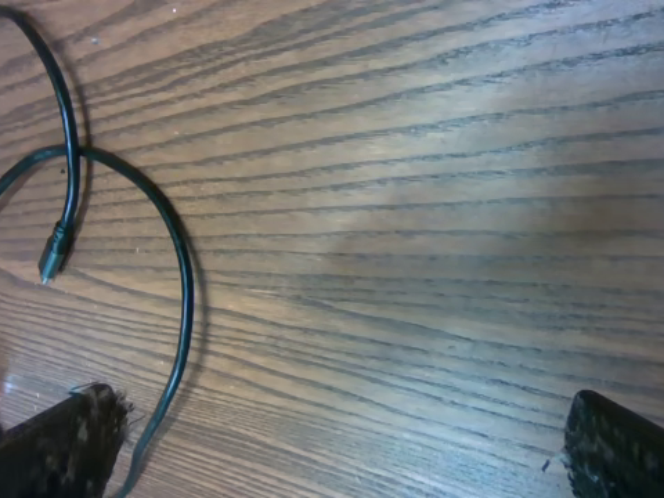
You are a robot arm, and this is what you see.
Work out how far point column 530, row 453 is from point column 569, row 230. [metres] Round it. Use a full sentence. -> Taking depth into account, point column 530, row 453 and point column 569, row 230 are 0.08 metres apart.
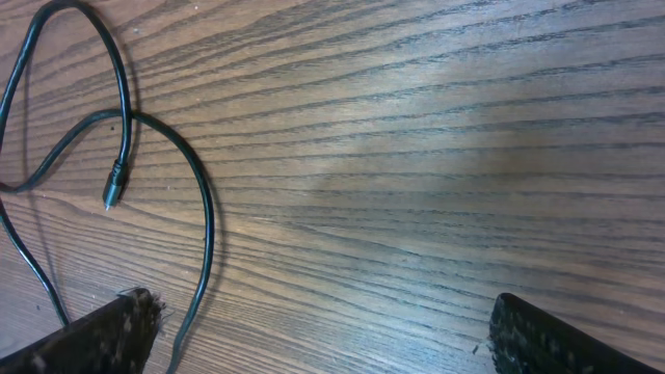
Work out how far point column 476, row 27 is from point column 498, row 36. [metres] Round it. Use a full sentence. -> Taking depth into account, point column 476, row 27 and point column 498, row 36 are 0.01 metres apart.
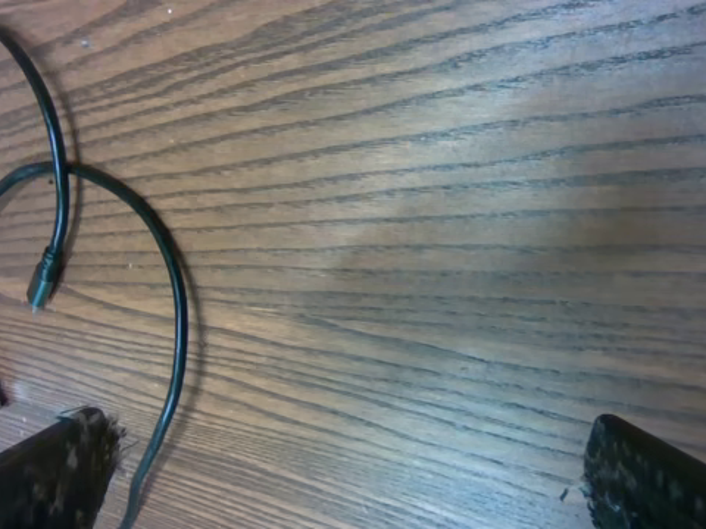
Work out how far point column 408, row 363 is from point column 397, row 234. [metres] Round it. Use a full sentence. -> Taking depth into account, point column 408, row 363 and point column 397, row 234 are 0.05 metres apart.
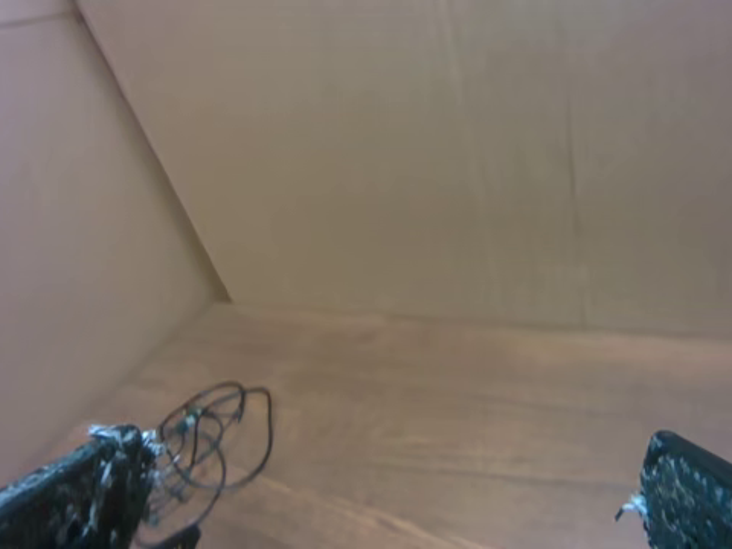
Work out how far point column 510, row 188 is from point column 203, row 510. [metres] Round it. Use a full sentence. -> Taking depth into account, point column 510, row 188 and point column 203, row 510 are 0.63 metres apart.
